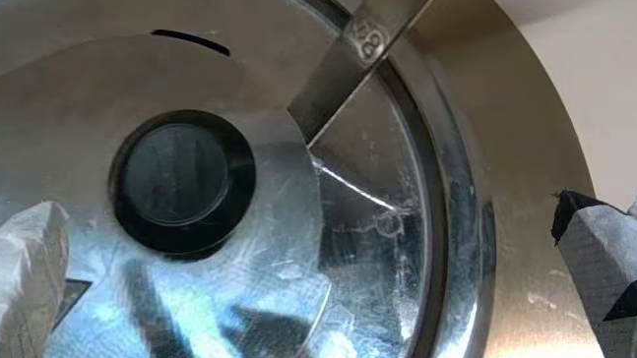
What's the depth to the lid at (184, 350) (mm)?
176
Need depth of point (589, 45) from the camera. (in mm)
222
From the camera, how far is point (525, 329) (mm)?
183
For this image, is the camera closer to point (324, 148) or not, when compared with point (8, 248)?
no
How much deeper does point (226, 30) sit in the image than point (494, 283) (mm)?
35
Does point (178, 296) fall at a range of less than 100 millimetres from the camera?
no
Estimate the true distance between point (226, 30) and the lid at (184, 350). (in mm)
110
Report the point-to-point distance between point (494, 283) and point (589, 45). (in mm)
90
